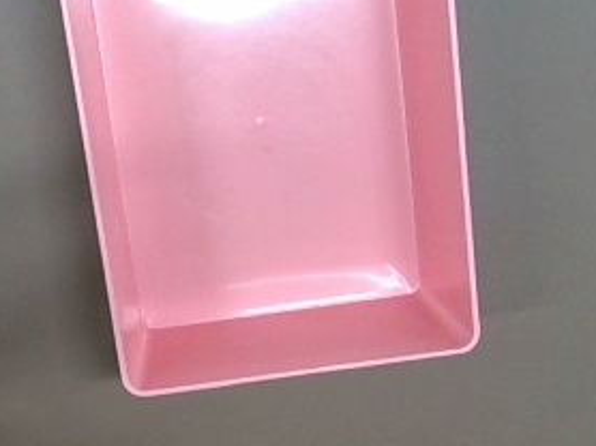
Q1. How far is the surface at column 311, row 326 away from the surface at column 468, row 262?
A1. 12.5 cm

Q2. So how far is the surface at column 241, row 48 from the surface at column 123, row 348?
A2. 23.2 cm

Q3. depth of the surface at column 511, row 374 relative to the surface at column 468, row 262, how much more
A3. 11.9 cm

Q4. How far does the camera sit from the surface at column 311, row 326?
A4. 62.7 cm

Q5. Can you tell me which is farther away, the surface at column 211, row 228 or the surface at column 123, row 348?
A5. the surface at column 211, row 228

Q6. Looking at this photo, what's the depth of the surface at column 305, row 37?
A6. 61.0 cm

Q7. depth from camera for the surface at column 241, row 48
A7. 60.6 cm

